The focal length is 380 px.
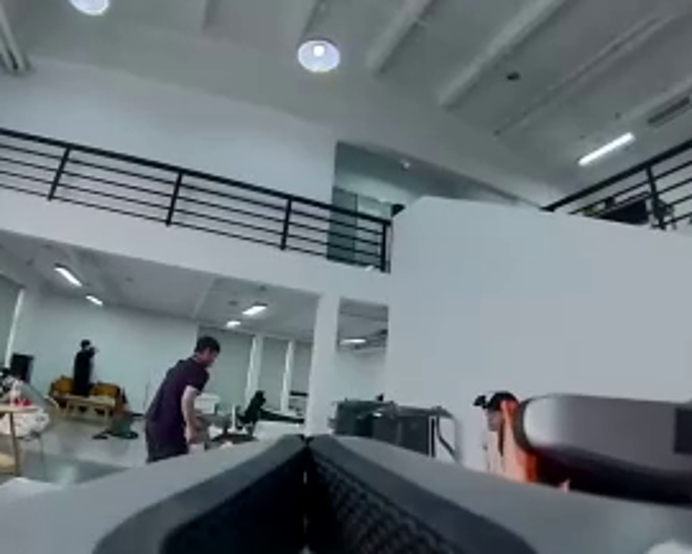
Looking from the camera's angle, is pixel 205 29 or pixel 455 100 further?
pixel 455 100

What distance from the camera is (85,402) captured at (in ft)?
18.80

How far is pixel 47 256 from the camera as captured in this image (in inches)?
173.13

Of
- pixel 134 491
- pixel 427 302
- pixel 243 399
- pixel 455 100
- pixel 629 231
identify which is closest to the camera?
pixel 134 491

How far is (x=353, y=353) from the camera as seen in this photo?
20.373ft

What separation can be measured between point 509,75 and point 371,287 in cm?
362.4

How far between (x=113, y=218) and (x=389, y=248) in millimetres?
3585

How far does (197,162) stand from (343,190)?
6.926 ft

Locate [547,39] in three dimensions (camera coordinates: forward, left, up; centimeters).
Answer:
(421.1, -267.1, 301.2)

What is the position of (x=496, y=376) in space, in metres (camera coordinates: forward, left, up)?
(3.167, -1.282, -0.851)

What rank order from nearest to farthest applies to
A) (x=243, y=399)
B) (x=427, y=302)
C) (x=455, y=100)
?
(x=427, y=302), (x=455, y=100), (x=243, y=399)

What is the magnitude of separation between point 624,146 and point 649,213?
3.02m

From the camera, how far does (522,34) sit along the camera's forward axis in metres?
4.08

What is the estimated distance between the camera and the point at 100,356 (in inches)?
238.32

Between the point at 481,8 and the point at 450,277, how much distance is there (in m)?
3.28

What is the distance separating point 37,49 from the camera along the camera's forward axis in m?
3.63

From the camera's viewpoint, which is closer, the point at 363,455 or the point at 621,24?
the point at 363,455

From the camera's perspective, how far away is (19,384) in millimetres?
2073

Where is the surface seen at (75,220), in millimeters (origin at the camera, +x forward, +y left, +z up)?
(3687, 3027, 604)

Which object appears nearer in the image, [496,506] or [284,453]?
[496,506]

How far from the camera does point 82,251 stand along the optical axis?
4.13m

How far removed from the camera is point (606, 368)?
238.6 centimetres

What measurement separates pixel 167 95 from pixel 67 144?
1423 millimetres
